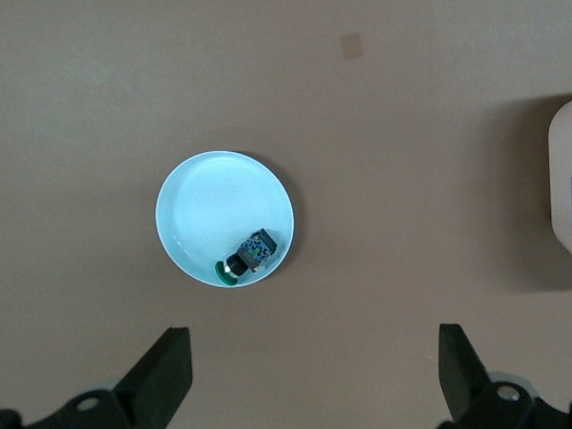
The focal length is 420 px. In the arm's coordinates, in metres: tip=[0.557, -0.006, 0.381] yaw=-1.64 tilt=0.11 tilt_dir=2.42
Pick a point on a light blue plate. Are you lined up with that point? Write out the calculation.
Light blue plate: at (221, 196)
Spot straight below the gripper: (357, 168)
Error right in the image: about -0.182 m
Error up in the image: about -0.036 m
Image right, in the arm's axes = (cos(yaw), sin(yaw)) = (cos(-1.64), sin(-1.64)) = (-0.069, -0.998)
Image up, in the arm's axes = (-sin(yaw), cos(yaw)) = (0.998, -0.069)
Move = error right * image right + error up * image up = -0.182 * (-0.069, -0.998) + (-0.036) * (0.998, -0.069) = (-0.023, 0.184) m
Target = tip + move = (0.557, -0.006) + (-0.023, 0.184) = (0.534, 0.178) m
Distance to move = sqrt((-0.023)^2 + 0.184^2) = 0.185 m
Lined up (within 0.02 m)? 0.185 >= 0.02, so no
